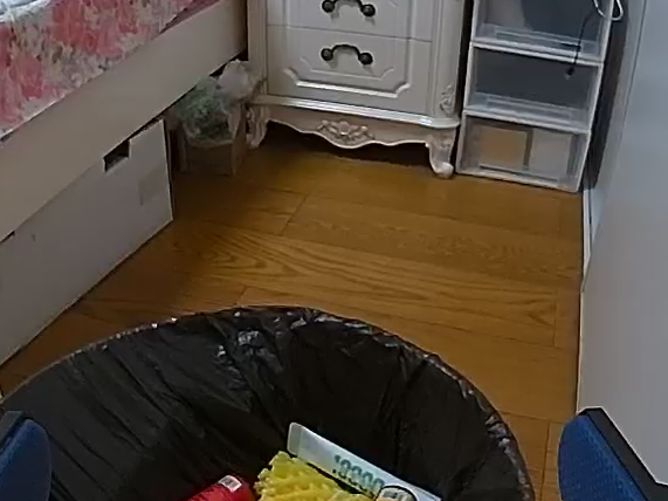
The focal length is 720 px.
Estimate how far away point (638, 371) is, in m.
0.707
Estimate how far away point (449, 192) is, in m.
1.658
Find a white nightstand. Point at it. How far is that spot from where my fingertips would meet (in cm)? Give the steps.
Where the fingertips would meet: at (313, 428), depth ≈ 12.9 cm
White nightstand: at (352, 15), depth ≈ 158.9 cm
Ahead = object depth − fingertip depth = 158.9 − 12.9 = 146.0 cm
Right of the fingertips ≈ 10.1 cm
Down from the fingertips ≈ -52.1 cm
Distance = √(ahead² + right² + down²) = √(146.0² + 10.1² + (-52.1)²) = 155.3 cm
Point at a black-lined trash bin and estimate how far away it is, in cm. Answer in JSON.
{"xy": [151, 412], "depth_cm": 37.0}
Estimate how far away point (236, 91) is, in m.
1.573
